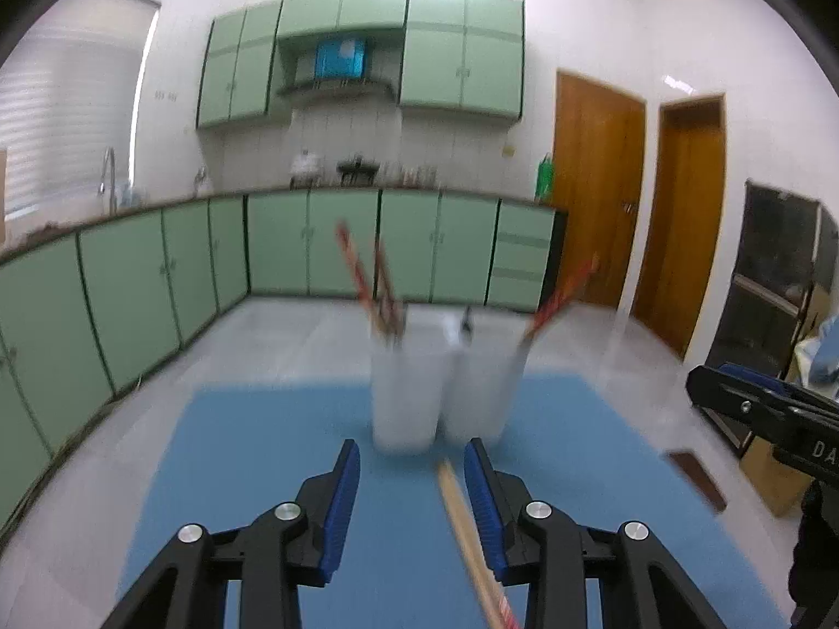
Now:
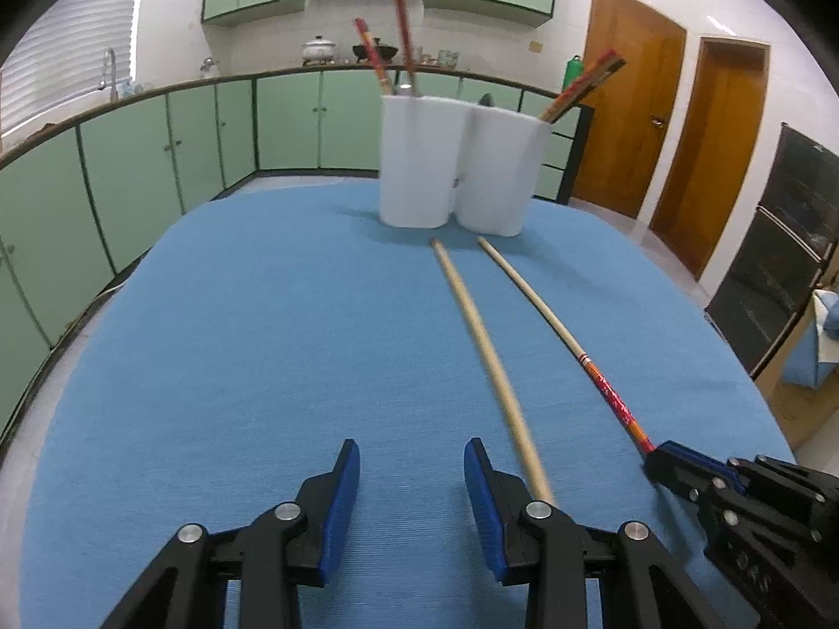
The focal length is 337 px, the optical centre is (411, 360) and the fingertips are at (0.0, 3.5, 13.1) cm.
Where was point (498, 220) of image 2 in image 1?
[482, 434]
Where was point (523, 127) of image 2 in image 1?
[504, 347]
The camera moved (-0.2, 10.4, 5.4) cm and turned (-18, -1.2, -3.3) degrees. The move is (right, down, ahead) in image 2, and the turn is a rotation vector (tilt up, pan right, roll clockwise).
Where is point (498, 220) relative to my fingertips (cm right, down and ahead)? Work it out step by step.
In image 1: (482, 434)
Lens distortion: too large to triangulate
Estimated depth ≈ 29.0 cm
Right of the camera ≈ 8.3 cm
Down from the camera ≈ -13.2 cm
Offset = (right, down, depth) − fingertips = (8.3, -13.2, 29.0) − (0.0, 3.5, 13.1) = (8.3, -16.7, 15.9) cm
Between the fingers? no
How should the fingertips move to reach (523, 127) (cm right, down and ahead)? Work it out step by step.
In image 1: (504, 347)
Lens distortion: too large to triangulate
Estimated depth ≈ 21.5 cm
Right of the camera ≈ 9.2 cm
Down from the camera ≈ -19.1 cm
Offset = (right, down, depth) − fingertips = (9.2, -19.1, 21.5) − (0.0, 3.5, 13.1) = (9.2, -22.6, 8.4) cm
Between the fingers? no
